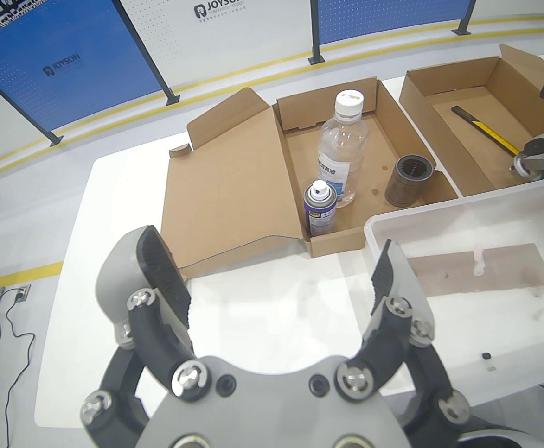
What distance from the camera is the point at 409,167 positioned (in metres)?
0.333

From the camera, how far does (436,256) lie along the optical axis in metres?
0.321

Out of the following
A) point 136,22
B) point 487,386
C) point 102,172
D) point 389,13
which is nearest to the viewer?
point 487,386

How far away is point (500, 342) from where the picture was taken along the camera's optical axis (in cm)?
25.5

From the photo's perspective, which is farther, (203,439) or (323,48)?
(323,48)

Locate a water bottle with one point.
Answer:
(344, 155)

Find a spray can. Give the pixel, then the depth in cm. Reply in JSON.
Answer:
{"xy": [321, 208], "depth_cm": 29.0}

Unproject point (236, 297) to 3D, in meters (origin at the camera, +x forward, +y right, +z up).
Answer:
(0.347, -0.055, -0.116)

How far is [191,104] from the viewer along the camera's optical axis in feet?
7.209

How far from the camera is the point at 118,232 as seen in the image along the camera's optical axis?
0.457 m

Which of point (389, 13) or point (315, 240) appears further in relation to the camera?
point (389, 13)

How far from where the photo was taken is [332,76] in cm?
199.0

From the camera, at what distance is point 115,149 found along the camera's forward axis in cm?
208.2

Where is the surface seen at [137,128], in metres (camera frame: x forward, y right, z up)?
(2.183, -1.352, 0.957)

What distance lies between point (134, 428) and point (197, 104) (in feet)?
8.402

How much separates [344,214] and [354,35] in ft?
8.295

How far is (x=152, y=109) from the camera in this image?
2263 mm

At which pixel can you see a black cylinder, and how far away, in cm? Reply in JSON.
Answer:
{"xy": [408, 180], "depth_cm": 31.2}

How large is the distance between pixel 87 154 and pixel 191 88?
4.089 feet

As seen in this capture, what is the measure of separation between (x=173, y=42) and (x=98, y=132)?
1.239 meters
